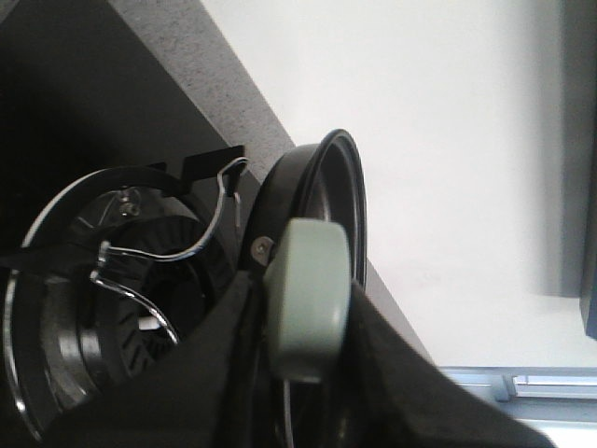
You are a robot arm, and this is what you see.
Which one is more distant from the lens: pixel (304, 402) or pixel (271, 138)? Pixel (271, 138)
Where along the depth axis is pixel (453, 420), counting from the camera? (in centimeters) About 6.2 centimetres
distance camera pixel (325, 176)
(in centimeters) About 28.9 centimetres
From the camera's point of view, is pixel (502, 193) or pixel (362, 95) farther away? Pixel (502, 193)
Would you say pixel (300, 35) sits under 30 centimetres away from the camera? Nope
